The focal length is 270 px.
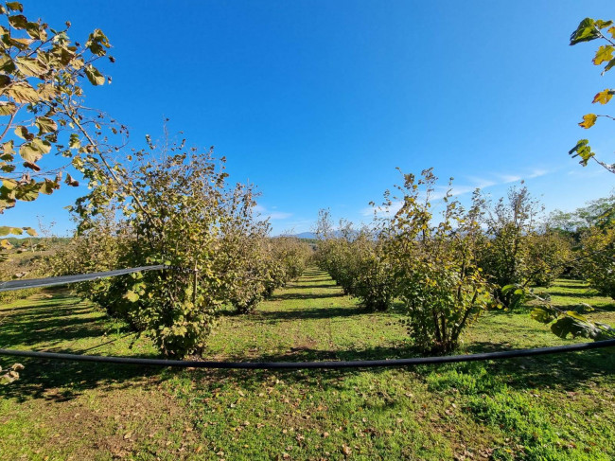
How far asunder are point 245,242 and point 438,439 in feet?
23.7

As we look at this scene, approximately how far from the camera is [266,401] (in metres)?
4.94

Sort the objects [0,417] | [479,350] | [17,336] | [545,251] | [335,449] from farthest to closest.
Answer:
1. [545,251]
2. [17,336]
3. [479,350]
4. [0,417]
5. [335,449]

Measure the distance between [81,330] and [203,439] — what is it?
933 cm

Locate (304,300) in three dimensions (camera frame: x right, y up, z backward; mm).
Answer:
(-202, -4277, -16469)

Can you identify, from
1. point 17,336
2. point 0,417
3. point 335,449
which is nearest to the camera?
point 335,449

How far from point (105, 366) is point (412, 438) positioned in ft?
22.4

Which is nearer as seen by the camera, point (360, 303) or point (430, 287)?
point (430, 287)

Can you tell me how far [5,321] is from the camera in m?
11.9

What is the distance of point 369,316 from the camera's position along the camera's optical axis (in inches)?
464

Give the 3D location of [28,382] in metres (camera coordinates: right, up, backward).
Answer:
(-5.95, -3.25, -5.75)

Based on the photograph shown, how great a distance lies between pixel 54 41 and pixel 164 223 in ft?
13.5

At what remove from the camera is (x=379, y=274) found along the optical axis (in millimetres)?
12094

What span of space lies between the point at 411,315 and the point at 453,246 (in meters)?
1.86

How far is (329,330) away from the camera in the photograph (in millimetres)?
9523

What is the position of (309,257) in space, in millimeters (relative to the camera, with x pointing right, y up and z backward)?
(410, -4597, -46781)

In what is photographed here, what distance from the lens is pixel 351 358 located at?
6797mm

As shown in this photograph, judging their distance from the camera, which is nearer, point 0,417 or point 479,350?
point 0,417

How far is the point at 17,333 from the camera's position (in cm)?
972

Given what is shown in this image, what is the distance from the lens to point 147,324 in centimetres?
539

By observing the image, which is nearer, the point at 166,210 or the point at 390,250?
the point at 166,210

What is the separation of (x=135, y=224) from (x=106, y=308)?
22.9ft

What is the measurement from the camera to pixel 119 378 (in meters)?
5.85
